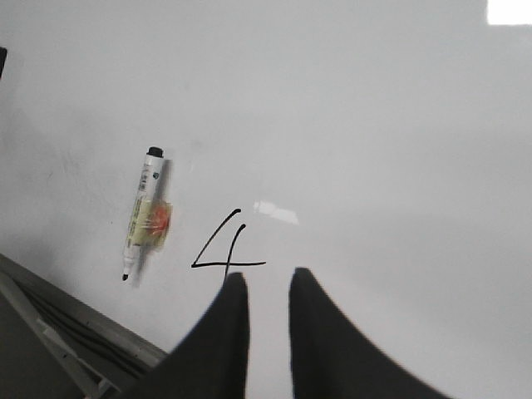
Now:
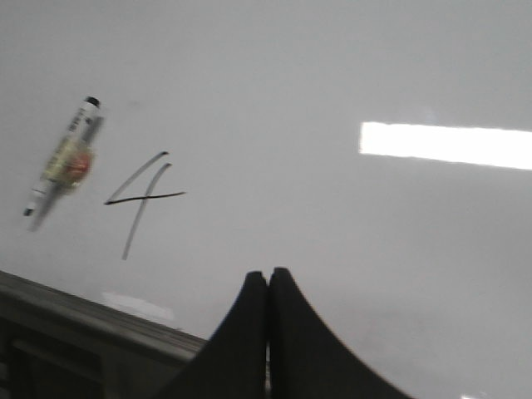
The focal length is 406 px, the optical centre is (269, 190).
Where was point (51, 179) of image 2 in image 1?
[136, 244]
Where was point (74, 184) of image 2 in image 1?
[159, 241]
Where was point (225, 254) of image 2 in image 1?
hidden
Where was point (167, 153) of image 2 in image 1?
[240, 211]
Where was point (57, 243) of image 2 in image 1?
[157, 304]
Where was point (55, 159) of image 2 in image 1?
[134, 223]
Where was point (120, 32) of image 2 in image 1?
[169, 46]
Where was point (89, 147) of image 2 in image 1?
[164, 199]
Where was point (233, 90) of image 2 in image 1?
[304, 127]
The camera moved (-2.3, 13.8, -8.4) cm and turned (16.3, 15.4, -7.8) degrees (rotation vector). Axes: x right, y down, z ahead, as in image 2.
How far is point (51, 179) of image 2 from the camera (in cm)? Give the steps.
Same point in image 1: (136, 244)
Lens distortion: small
Corrected for the turn = (136, 244) rotated by (-16.3, -15.4, 7.8) degrees = (-36, 356)
Shift in y = 356 - 179 = 177 px
Pixels from centre = 356 - 190 = 166 px
Depth = (focal length * move down - pixels from centre * move ahead) / shift = (406 * 13.8 - 166 * (-8.4)) / 177 = (5602.8 - (-1394.4)) / 177 = 6997.2 / 177 = 39.5 cm
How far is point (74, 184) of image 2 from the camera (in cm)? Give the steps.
Same point in image 1: (159, 241)
Lens distortion: small
Corrected for the turn = (159, 241) rotated by (-16.3, -15.4, 7.8) degrees = (-3, 354)
Shift in y = 354 - 184 = 170 px
Pixels from centre = 354 - 190 = 164 px
Depth = (focal length * move down - pixels from centre * move ahead) / shift = (406 * 13.8 - 164 * (-8.4)) / 170 = (5602.8 - (-1377.6)) / 170 = 6980.4 / 170 = 41.1 cm
